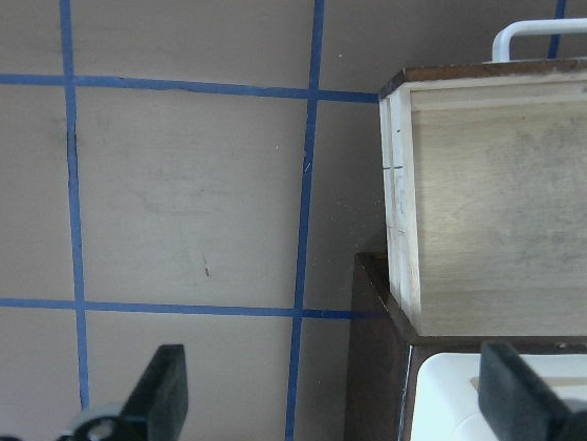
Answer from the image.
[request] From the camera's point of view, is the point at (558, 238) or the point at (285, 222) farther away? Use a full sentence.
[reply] Of the two, the point at (285, 222) and the point at (558, 238), the farther is the point at (285, 222).
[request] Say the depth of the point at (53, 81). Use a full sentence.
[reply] The z-distance from the camera to the point at (53, 81) is 48.3cm.
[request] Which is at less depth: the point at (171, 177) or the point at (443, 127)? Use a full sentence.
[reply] Of the point at (171, 177) and the point at (443, 127), the camera is closer to the point at (443, 127).
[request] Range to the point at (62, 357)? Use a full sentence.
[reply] The distance from the camera to the point at (62, 357) comes out to 54.7cm.
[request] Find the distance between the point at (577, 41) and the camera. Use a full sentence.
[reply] The z-distance from the camera to the point at (577, 41) is 49.3cm.
